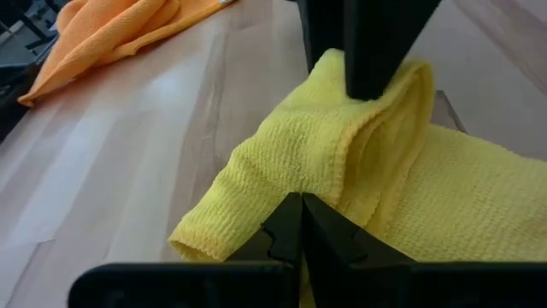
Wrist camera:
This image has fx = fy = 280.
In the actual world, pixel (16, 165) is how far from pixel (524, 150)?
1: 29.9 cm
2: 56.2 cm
1
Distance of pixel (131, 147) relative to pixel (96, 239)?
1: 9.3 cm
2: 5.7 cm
2
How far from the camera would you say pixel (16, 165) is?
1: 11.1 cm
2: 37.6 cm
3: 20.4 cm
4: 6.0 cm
3
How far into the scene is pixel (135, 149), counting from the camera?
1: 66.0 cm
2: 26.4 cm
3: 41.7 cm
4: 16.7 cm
4
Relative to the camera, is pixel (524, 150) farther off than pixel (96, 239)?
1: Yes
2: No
2
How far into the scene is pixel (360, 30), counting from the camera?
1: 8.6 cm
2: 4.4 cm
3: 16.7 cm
1
